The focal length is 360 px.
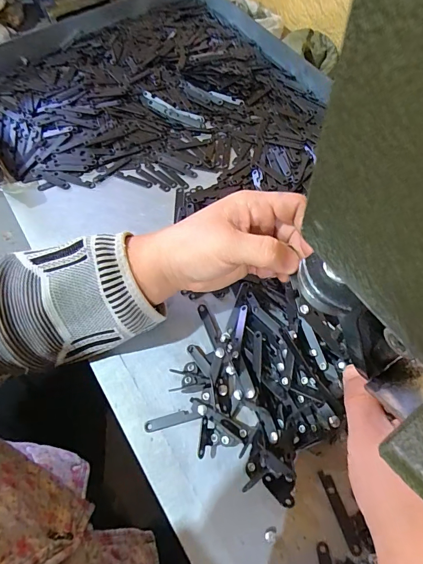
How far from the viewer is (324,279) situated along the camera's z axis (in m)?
0.125

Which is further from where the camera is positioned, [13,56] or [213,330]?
[13,56]

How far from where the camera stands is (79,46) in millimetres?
524

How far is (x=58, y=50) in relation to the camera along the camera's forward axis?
529mm

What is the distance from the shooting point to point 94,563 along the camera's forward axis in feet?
0.969

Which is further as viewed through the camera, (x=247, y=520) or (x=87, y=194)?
(x=87, y=194)

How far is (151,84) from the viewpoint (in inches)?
19.02

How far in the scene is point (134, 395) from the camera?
0.322 m

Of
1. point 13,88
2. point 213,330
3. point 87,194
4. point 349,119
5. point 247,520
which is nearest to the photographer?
point 349,119

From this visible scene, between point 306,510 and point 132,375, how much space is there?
172 millimetres

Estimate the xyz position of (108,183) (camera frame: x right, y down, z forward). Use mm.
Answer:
(-117, -116, 426)

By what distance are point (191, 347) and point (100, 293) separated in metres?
0.097

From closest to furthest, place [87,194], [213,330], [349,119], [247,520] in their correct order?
[349,119] → [247,520] → [213,330] → [87,194]

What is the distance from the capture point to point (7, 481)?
28.0 cm

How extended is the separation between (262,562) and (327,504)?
59 mm

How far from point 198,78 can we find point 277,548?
0.511 meters

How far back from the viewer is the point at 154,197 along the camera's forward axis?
41.5 cm

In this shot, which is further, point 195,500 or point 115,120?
point 115,120

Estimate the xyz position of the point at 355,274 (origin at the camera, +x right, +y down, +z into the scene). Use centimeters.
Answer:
(3.6, -0.2, 8.7)

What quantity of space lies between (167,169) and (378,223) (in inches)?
15.23

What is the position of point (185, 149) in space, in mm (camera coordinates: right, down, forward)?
(-30, -163, 436)

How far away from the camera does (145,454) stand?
11.95 inches

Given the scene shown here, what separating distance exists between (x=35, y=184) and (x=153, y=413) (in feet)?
0.966
